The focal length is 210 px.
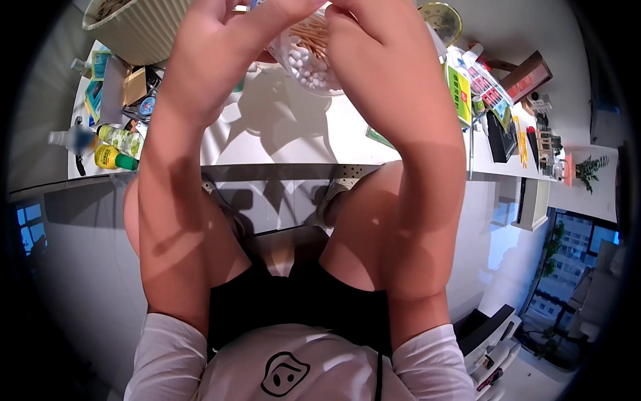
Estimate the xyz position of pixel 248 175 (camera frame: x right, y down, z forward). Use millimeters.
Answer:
(-356, -87, 971)

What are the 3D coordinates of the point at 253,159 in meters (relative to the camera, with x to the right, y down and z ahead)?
(-0.086, -0.044, 0.254)

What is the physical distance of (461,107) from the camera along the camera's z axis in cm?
22.8

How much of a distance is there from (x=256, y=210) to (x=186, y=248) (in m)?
0.497

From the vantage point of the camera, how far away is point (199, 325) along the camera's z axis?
6.33 inches

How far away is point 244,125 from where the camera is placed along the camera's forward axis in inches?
9.74

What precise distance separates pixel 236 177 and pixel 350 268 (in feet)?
2.718

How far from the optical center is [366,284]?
0.834 feet

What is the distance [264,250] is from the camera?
1.503 ft

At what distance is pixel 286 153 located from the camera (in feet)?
0.865

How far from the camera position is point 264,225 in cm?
63.5

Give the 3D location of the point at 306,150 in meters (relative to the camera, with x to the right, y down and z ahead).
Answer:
(-0.018, -0.056, 0.269)

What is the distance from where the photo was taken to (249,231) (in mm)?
609

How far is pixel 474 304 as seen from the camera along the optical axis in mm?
1119
